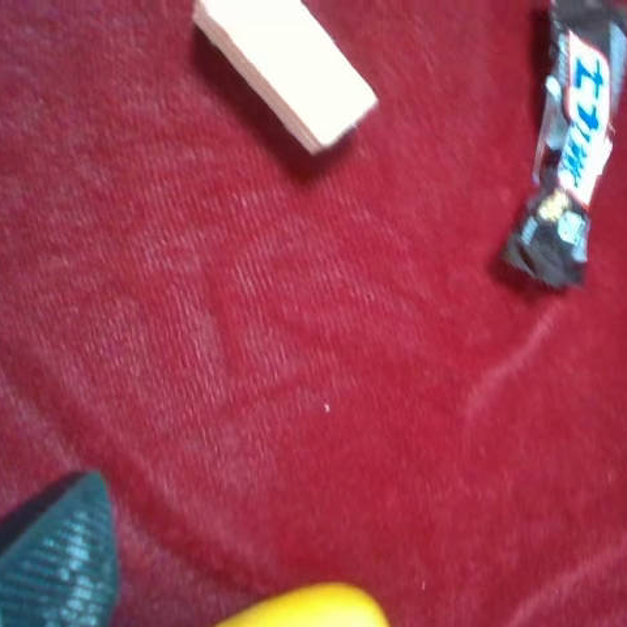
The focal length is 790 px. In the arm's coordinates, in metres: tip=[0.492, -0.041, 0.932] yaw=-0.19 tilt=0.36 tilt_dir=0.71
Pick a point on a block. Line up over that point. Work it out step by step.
Block: at (272, 39)
Going straight down, the gripper lands at: (283, 337)
Error right in the image ≈ -0.005 m
Error up in the image ≈ 0.109 m
Image right, in the arm's axes = (cos(yaw), sin(yaw)) = (cos(-0.19), sin(-0.19)) = (0.982, -0.189)
Image up, in the arm's axes = (-sin(yaw), cos(yaw)) = (0.189, 0.982)
Move = error right × image right + error up × image up = -0.005 × (0.982, -0.189) + 0.109 × (0.189, 0.982) = (0.016, 0.108) m
Target = tip + move = (0.492, -0.041) + (0.016, 0.108) = (0.508, 0.067) m
Distance to move = √(0.016² + 0.108²) = 0.109 m
Lined up before moving (within 0.02 m)? 0.109 ≥ 0.02, so no
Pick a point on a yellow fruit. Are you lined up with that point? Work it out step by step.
Yellow fruit: at (324, 604)
Going straight down, the gripper lands at: (283, 337)
Error right in the image ≈ 0.010 m
Error up in the image ≈ -0.096 m
Image right, in the arm's axes = (cos(yaw), sin(yaw)) = (cos(-0.19), sin(-0.19)) = (0.982, -0.189)
Image up, in the arm's axes = (-sin(yaw), cos(yaw)) = (0.189, 0.982)
Move = error right × image right + error up × image up = 0.010 × (0.982, -0.189) + (-0.096) × (0.189, 0.982) = (-0.008, -0.096) m
Target = tip + move = (0.492, -0.041) + (-0.008, -0.096) = (0.484, -0.137) m
Distance to move = √((-0.008)² + (-0.096)²) = 0.096 m
Lined up (within 0.02 m)? 0.096 ≥ 0.02, so no
